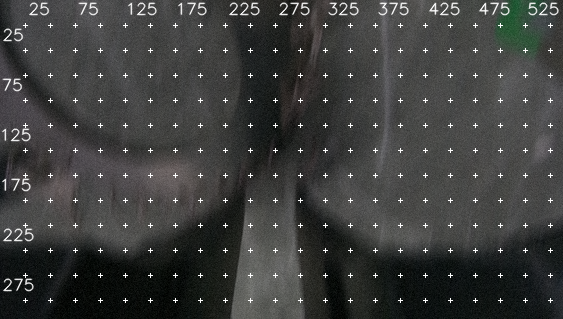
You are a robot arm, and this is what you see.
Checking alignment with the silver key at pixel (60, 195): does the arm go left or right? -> Left, as far as I can tell.
